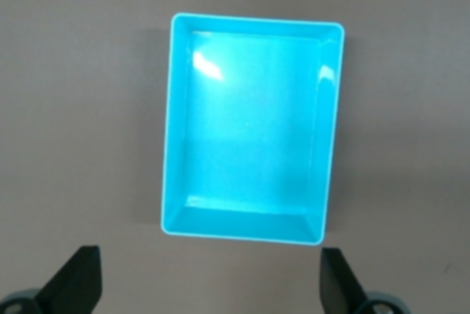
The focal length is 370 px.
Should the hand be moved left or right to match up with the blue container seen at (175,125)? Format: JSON {"estimate": "left"}
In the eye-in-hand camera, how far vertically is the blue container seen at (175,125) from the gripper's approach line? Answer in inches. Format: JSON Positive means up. {"up_in": 1.2}
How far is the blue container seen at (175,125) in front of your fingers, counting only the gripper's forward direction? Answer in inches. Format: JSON {"estimate_in": 16.3}
